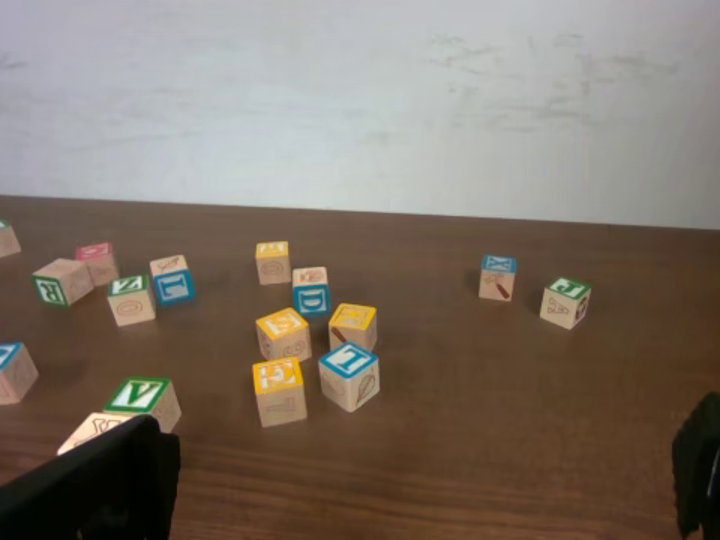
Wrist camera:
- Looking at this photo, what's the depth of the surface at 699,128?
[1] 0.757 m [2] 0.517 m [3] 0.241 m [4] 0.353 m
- [2] 0.517 m
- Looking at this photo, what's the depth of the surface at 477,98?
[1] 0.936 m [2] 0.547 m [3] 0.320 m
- [2] 0.547 m
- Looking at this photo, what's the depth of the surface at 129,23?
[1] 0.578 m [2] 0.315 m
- [1] 0.578 m
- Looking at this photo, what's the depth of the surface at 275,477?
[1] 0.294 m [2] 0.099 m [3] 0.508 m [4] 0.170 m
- [1] 0.294 m
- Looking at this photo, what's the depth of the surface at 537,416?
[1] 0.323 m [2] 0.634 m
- [1] 0.323 m
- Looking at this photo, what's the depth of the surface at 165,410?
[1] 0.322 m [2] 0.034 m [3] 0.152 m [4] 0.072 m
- [1] 0.322 m
